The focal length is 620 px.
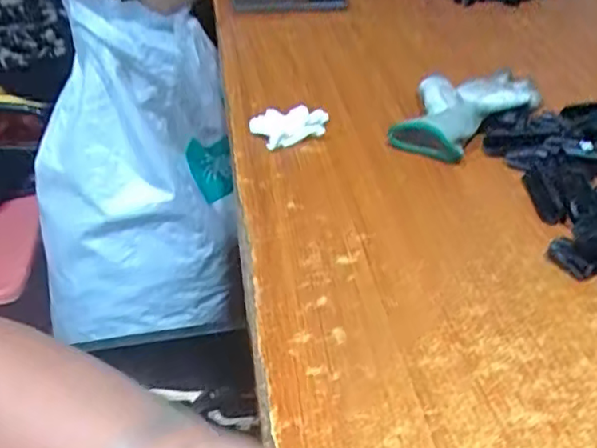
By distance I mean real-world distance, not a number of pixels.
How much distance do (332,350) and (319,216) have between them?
0.140m

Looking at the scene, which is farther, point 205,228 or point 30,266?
point 30,266

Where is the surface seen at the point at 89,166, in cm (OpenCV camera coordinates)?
(-26.5, -7.4, 79.2)

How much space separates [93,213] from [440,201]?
0.486 meters

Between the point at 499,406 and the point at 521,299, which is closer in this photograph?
the point at 499,406

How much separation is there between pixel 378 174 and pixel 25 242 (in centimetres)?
70.6

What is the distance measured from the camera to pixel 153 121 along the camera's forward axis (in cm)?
83.2

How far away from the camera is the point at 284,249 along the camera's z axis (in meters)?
0.461

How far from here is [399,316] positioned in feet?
1.356

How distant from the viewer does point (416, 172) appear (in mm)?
571

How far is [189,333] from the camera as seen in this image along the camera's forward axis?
783mm

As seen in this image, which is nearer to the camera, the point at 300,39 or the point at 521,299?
the point at 521,299

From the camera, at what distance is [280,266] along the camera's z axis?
44.8cm

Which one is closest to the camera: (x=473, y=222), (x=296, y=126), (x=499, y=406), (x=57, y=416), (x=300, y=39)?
(x=57, y=416)

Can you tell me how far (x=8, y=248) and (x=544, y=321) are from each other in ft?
3.006

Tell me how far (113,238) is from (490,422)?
1.942 ft

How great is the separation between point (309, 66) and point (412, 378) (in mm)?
507

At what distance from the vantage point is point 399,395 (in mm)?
358

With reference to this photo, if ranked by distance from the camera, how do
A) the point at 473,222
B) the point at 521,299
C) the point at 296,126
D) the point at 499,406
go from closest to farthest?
the point at 499,406
the point at 521,299
the point at 473,222
the point at 296,126

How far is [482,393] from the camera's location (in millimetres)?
362

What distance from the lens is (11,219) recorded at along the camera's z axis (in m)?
1.034

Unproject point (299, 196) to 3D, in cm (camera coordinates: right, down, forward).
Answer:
(0.1, -2.3, 52.9)

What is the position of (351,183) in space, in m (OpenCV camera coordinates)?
(0.047, -0.036, 0.559)
